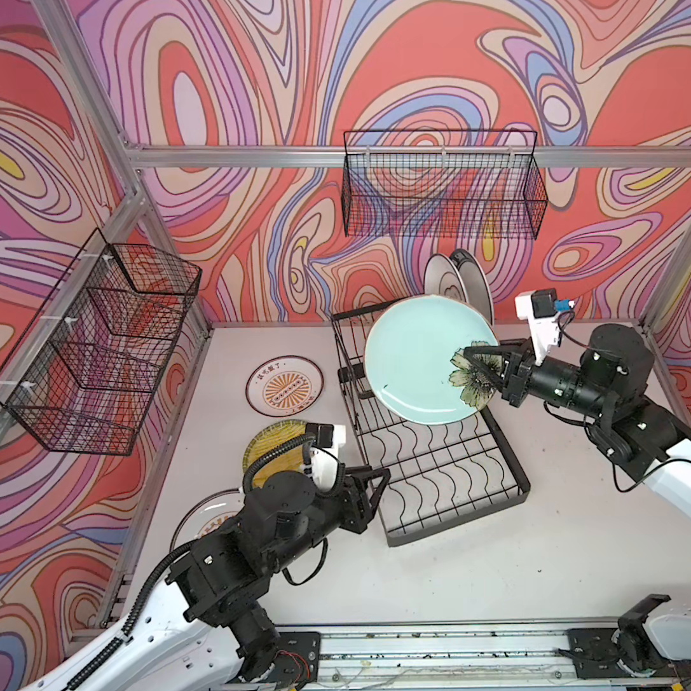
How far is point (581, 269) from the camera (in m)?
1.15
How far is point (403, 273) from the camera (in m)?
1.17
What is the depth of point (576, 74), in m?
0.83
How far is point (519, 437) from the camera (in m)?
1.01
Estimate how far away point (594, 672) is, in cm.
73.4
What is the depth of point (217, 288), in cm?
118.6
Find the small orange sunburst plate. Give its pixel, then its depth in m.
(281, 386), 1.098 m
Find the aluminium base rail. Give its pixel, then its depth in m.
(482, 676), 0.744 m
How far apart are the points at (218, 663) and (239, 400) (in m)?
0.60
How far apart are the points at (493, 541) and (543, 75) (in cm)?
85.4
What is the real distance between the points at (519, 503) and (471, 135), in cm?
72.3
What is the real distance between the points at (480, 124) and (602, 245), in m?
0.42
